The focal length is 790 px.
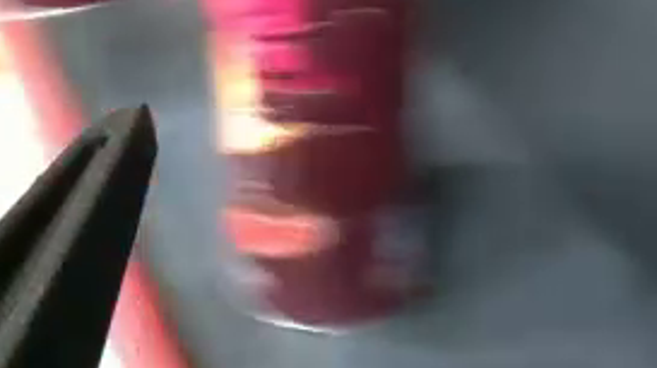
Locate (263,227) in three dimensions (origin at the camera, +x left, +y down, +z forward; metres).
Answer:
(0.018, 0.012, 0.231)

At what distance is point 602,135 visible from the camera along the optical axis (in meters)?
0.319

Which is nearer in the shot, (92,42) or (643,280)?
(643,280)

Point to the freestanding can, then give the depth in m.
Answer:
[326,10], 0.177 m

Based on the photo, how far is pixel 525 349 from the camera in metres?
0.256

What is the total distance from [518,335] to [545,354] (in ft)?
0.035

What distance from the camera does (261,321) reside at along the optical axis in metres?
0.265

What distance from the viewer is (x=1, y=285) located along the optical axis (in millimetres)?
94

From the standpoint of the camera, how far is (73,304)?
9.9 centimetres

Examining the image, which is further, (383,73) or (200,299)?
(200,299)

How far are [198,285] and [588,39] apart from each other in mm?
214

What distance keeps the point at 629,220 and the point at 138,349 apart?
0.599 ft

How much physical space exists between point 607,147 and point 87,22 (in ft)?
0.788

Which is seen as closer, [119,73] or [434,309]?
[434,309]

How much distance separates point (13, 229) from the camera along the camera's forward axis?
3.81 inches

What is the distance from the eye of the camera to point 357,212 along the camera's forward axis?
0.738ft

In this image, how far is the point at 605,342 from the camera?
258mm

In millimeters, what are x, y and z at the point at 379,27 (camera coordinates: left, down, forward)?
(-12, -37, 185)
